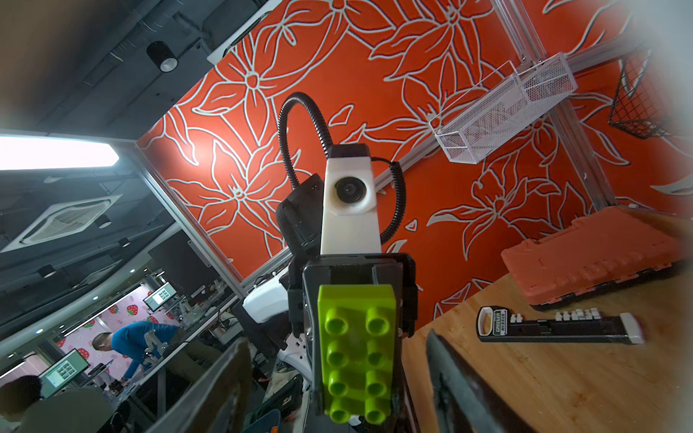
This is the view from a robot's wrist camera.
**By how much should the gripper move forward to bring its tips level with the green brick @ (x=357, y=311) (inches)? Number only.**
0.2

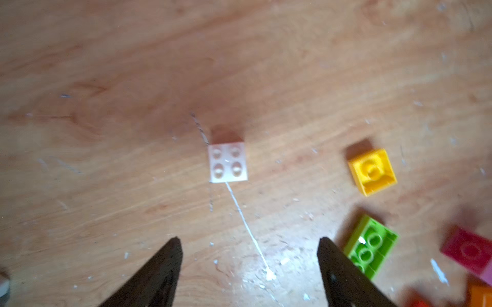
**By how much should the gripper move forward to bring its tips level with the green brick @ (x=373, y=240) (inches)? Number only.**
2.0

